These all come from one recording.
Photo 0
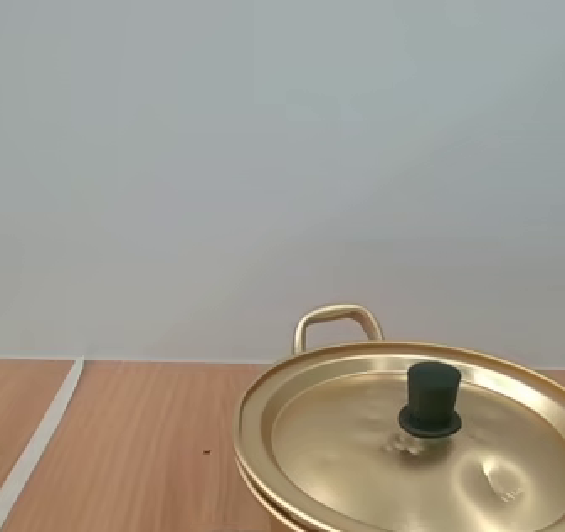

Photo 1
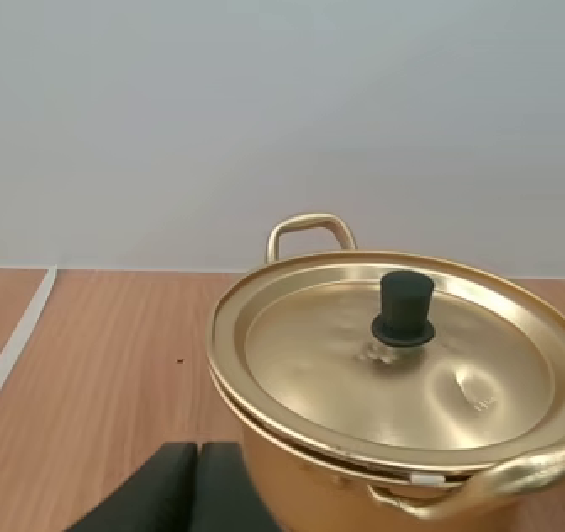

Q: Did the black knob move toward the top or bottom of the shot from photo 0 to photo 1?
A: top
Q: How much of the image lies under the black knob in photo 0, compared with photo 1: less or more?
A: less
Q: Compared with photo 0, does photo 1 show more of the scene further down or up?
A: down
